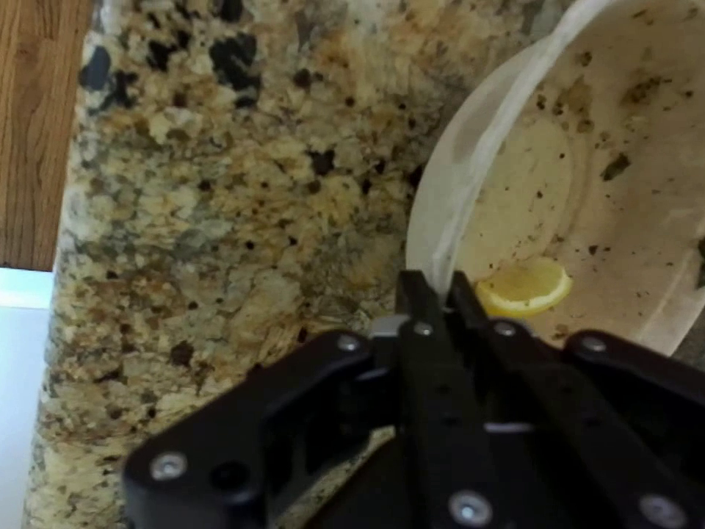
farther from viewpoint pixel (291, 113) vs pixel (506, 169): pixel (506, 169)
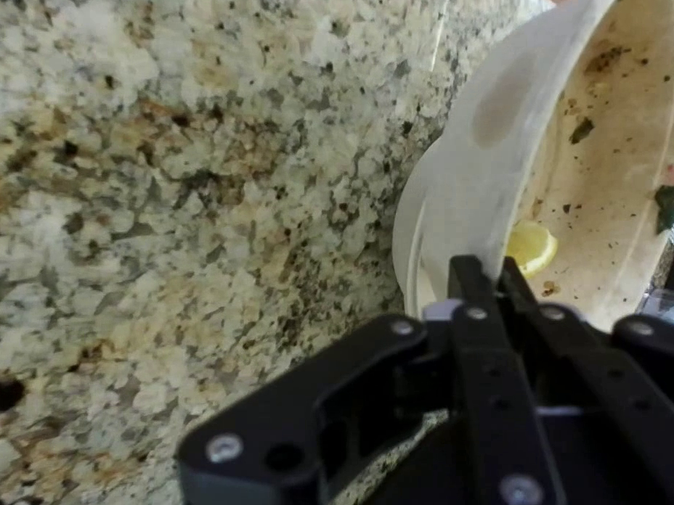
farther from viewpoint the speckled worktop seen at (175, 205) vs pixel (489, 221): the speckled worktop seen at (175, 205)
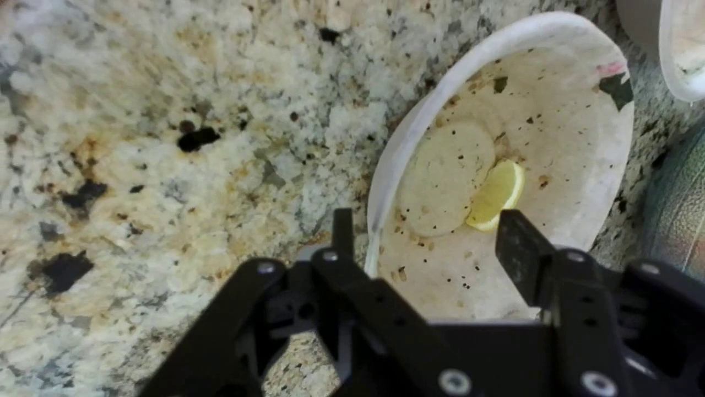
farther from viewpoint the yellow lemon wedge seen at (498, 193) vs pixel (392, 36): the yellow lemon wedge seen at (498, 193)
